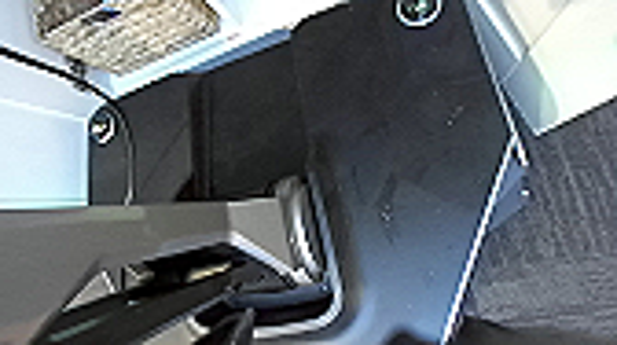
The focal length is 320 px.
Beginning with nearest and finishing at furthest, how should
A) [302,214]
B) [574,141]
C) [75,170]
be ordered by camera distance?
1. [302,214]
2. [574,141]
3. [75,170]

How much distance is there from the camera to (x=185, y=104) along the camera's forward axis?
527 millimetres

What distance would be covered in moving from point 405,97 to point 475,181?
13.1 centimetres

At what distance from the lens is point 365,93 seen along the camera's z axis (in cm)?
42.3

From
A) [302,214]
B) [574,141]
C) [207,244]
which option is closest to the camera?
[207,244]

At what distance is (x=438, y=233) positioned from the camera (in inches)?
14.26

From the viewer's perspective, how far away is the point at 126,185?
0.532 m

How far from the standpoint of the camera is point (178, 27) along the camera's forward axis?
683 mm

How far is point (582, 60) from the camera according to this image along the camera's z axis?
1.184 feet

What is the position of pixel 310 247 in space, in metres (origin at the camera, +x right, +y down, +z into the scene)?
(0.011, 0.077, 0.341)

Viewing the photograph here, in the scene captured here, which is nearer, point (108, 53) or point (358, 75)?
point (358, 75)

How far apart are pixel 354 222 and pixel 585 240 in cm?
45.4

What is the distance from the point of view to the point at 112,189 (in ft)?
1.792

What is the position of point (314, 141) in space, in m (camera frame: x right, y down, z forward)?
(0.019, -0.046, 0.436)

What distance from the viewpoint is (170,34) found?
2.293 feet

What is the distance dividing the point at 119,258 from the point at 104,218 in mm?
22

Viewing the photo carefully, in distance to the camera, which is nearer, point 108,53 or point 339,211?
point 339,211

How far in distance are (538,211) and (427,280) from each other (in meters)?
0.360

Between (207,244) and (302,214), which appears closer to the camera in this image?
(207,244)

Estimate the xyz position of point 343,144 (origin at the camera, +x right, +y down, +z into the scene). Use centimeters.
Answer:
(5.7, -4.0, 42.0)

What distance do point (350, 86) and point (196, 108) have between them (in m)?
0.262

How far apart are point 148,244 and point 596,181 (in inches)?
27.65

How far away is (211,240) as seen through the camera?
0.236 metres
